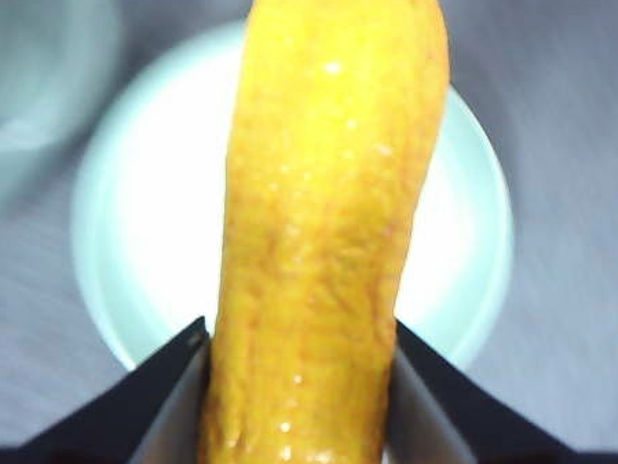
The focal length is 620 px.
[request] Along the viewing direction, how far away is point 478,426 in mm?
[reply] 89
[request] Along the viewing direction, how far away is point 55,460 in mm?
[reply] 61
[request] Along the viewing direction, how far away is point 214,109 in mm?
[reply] 296
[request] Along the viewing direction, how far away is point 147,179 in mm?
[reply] 300
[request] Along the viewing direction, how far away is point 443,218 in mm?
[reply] 309
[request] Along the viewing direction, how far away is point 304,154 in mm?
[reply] 101
